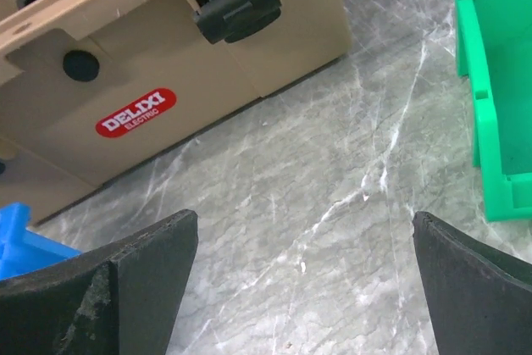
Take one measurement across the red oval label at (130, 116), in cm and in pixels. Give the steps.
Actual span ≈ 7.8 cm
Edge pixels: (100, 134), (173, 93)
Apparent span = √((173 − 100)² + (134 − 93)²) = 84 px
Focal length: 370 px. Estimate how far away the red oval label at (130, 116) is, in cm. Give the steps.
Depth = focal length × actual span / apparent span = 370 × 7.8 / 84 = 34.4 cm
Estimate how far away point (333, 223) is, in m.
0.29
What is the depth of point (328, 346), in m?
0.25
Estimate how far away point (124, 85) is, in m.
0.30
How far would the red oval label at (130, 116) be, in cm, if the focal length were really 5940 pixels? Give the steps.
Depth = focal length × actual span / apparent span = 5940 × 7.8 / 84 = 551.6 cm
